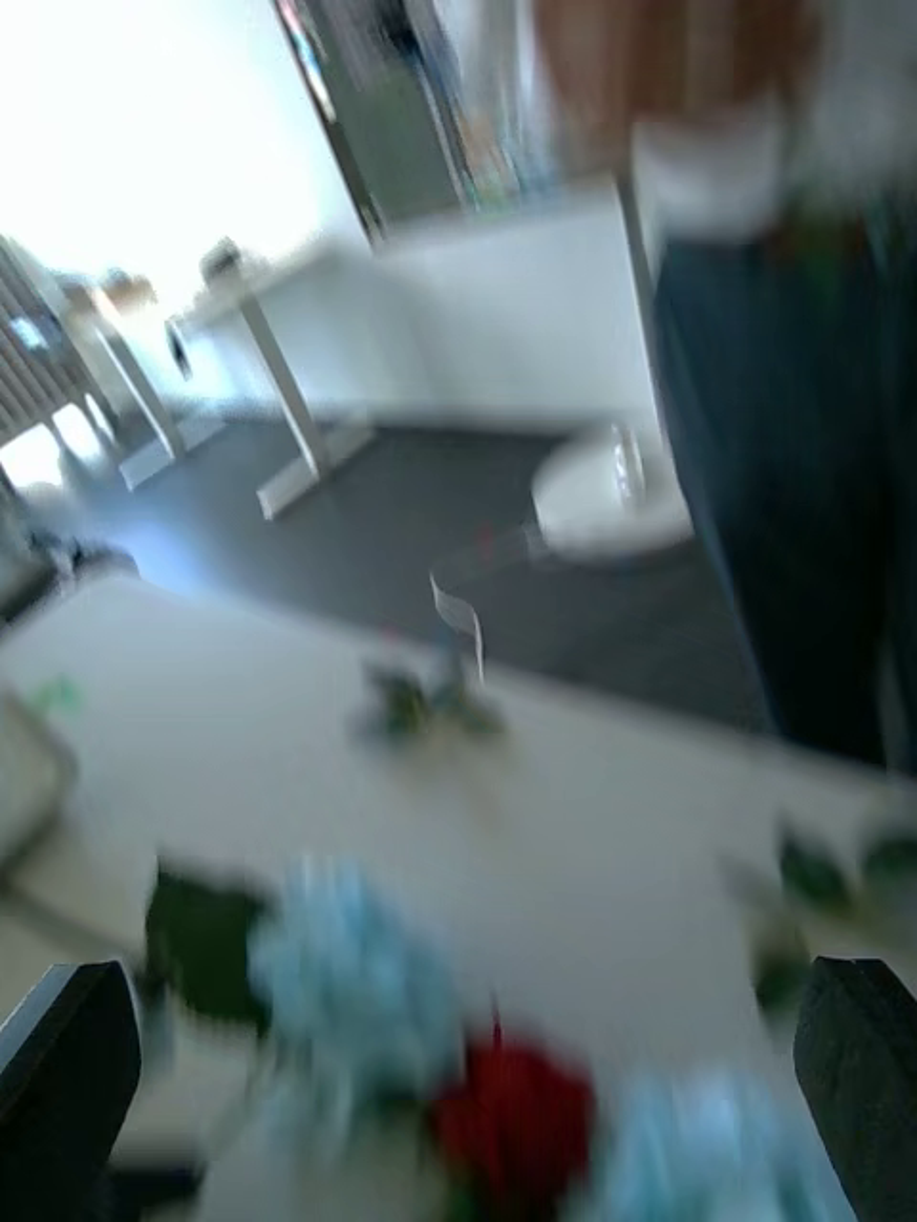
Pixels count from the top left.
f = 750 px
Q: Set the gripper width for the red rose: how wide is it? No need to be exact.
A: About 6 centimetres across.
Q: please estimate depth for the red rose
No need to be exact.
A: It's about 31 centimetres away.
